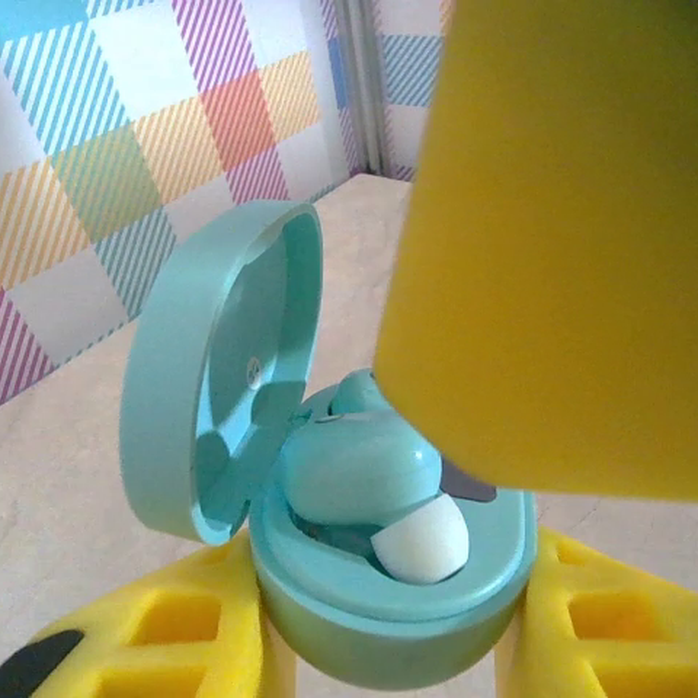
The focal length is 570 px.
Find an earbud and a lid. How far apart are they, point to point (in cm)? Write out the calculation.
Earbud: at (355, 468), depth ≈ 7.6 cm
Lid: at (192, 370), depth ≈ 7.2 cm
Gap across the image ≈ 2.4 cm
Depth gap = 7.6 - 7.2 = 0.4 cm
Distance = √(gap across the image² + depth gap²) = √(2.4² + 0.4²) = 2.4 cm
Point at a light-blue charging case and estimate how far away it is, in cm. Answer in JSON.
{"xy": [380, 618], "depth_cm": 6.8}
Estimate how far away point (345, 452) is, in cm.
7.7
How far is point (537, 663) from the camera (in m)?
0.063
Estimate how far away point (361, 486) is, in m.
0.075
